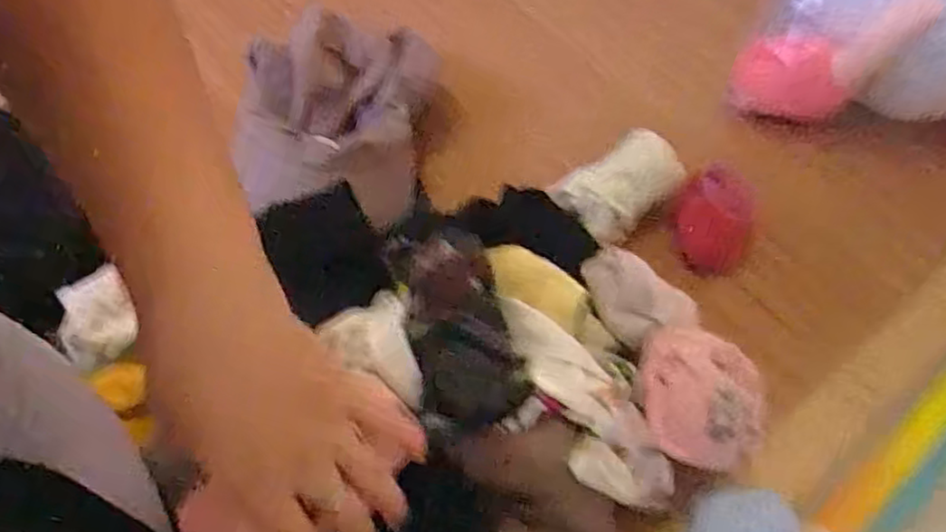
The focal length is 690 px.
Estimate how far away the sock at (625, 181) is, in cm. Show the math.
Edges: (579, 220), (665, 139)
Physical size: about 8.9 cm
Size in the image = sqrt((665 - 579)^2 + (220 - 139)^2) = 118 px
Distance = focal length * physical size / size in the image = 690 * 8.9 / 118 = 52.0 cm
